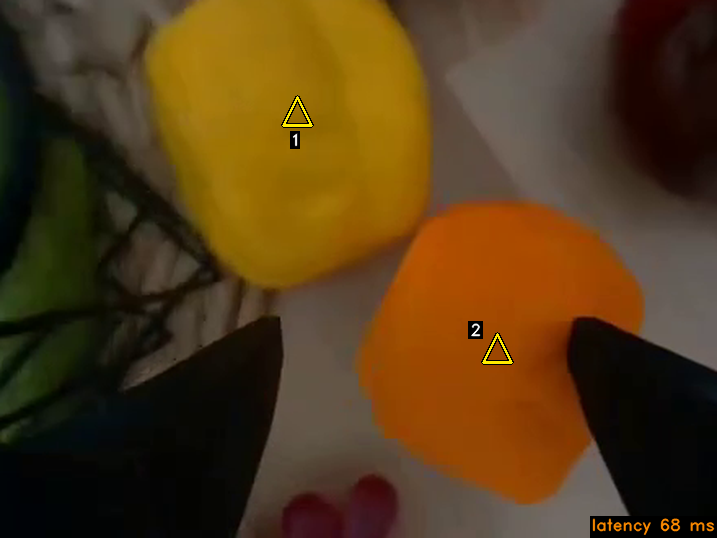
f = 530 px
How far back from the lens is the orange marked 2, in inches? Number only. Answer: 4.5
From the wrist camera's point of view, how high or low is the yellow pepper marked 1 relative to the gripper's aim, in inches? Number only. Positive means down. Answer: -1.8
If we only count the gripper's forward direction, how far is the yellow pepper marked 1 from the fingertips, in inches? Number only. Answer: 1.1
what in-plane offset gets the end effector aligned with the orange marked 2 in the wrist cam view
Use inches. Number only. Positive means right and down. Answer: 0.5, 0.1
